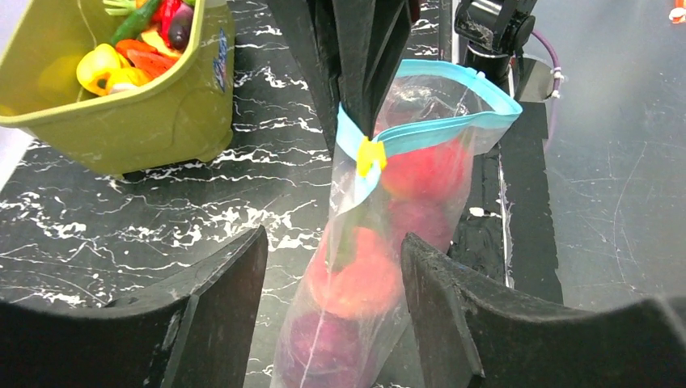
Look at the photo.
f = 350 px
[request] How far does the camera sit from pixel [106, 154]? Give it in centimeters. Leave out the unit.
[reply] 47.0
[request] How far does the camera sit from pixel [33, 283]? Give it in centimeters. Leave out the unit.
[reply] 48.0
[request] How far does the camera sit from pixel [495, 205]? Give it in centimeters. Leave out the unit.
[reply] 43.2
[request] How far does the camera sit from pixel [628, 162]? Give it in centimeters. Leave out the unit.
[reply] 43.1
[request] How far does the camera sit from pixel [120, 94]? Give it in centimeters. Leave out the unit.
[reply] 37.9
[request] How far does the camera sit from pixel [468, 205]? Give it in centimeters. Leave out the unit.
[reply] 43.7
